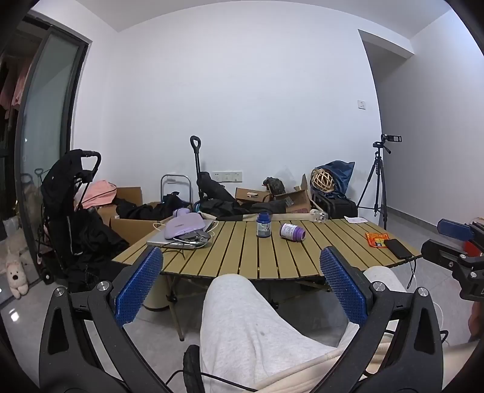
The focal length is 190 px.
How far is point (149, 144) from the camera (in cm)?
151.5
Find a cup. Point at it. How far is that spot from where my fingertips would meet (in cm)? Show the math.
Where the fingertips would meet: pixel (240, 241), depth ≈ 13.1 cm
Cup: pixel (292, 232), depth ≈ 70.8 cm
Ahead = object depth - fingertip depth = 70.8 - 13.1 = 57.7 cm
Right of the fingertips ≈ 20.6 cm
Down from the fingertips ≈ 12.3 cm
Straight-line distance = sqrt(ahead^2 + right^2 + down^2) = sqrt(57.7^2 + 20.6^2 + 12.3^2) = 62.5 cm
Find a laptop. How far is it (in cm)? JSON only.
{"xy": [160, 238], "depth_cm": 71.4}
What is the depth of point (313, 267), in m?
0.51
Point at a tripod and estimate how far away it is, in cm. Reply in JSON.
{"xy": [378, 181], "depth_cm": 120.4}
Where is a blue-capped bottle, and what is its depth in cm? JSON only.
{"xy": [263, 225], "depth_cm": 75.9}
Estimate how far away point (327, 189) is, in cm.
131.8
